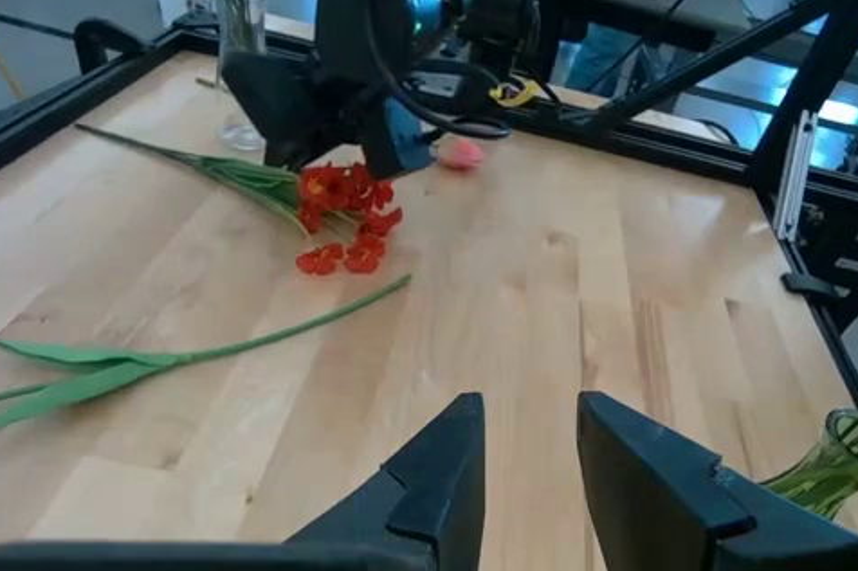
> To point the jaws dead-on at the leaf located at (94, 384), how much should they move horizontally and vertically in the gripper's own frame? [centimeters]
left 23.4cm, then down 9.4cm
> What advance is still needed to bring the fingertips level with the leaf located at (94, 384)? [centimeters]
21.2cm
